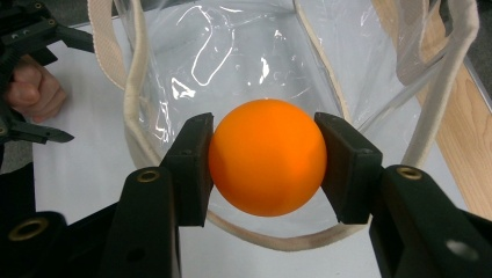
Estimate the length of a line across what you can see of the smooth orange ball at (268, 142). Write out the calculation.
Physical size ≈ 4.3 cm
Opposite edges: (268, 100), (268, 216)
Apparent size = 216 - 100 = 116 px
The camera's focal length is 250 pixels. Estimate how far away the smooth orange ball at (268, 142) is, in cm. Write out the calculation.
Distance = focal length * physical size / apparent size = 250 * 4.3 / 116 = 9.3 cm
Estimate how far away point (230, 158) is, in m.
0.088
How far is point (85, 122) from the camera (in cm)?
32.8
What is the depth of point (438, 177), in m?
0.301
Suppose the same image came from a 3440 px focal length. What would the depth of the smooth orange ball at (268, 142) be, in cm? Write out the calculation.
Distance = focal length * physical size / apparent size = 3440 * 4.3 / 116 = 127.5 cm
